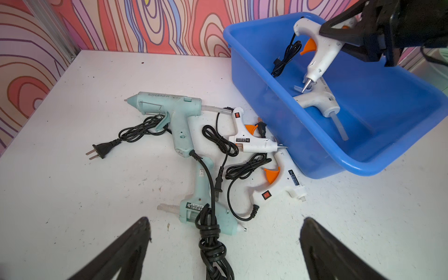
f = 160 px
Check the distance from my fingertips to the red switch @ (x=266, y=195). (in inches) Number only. 7.9
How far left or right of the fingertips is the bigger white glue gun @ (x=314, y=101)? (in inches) 9.0 to the right
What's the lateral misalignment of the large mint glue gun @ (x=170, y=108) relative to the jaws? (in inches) 4.6 to the left
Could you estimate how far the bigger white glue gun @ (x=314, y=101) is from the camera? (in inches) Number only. 15.6
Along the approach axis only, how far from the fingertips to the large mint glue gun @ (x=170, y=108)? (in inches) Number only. 10.3
